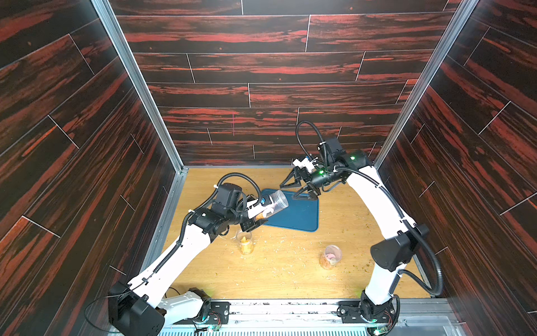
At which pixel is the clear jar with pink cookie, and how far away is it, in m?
(332, 257), 0.837 m
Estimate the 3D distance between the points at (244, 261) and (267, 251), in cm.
10.8
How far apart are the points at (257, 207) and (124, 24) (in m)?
0.79
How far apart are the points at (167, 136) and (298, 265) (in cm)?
90.6
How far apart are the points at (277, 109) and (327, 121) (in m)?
0.26
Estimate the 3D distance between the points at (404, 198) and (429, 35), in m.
0.66
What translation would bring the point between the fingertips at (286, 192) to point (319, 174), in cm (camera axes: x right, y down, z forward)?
9.5, -5.8, -7.4
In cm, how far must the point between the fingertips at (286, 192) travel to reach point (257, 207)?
13.6
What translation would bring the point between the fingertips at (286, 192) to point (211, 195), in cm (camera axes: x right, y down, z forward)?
-22.6, 0.2, -12.8
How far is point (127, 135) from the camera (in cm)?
81.5
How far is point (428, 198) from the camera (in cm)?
84.8
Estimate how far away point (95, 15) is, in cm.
67.8
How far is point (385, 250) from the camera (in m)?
0.49
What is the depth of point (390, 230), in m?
0.48
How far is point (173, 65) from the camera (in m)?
0.81
